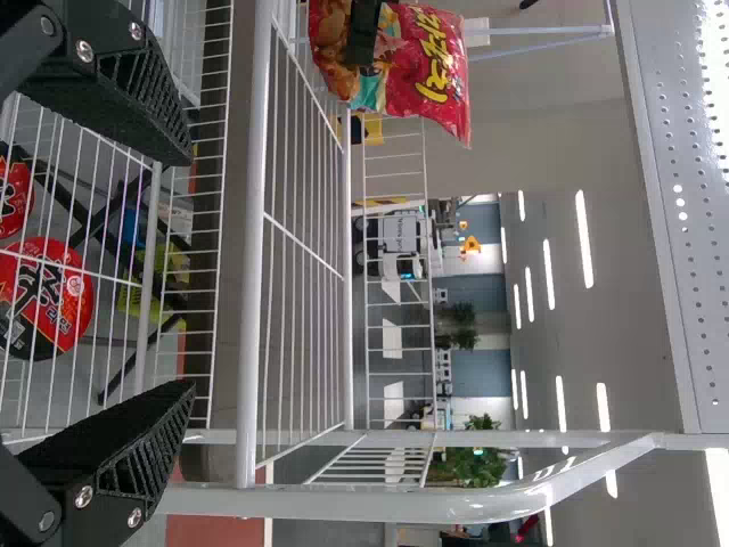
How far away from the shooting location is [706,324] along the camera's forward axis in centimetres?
45.8

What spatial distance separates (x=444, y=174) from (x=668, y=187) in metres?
1.656

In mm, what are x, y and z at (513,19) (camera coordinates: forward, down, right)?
(1676, -948, 540)

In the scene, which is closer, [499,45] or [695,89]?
[695,89]

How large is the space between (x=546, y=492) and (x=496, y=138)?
5.586ft

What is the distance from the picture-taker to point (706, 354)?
453 mm

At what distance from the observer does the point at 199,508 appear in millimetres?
251

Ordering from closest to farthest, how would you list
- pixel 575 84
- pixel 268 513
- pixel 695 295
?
pixel 268 513, pixel 695 295, pixel 575 84

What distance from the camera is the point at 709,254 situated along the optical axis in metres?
0.471

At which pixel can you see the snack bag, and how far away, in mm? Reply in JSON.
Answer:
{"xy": [427, 67], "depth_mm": 478}

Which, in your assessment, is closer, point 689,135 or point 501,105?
point 689,135

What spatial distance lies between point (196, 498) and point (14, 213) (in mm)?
542

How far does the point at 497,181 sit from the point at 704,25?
1.704 m

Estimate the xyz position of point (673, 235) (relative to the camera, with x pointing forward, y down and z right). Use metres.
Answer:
(0.481, -0.039, 0.329)

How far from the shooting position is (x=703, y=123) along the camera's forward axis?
50.0 cm

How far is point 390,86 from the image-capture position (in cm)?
49.6

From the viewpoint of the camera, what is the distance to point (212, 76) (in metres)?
0.649

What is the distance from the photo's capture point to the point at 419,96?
491mm
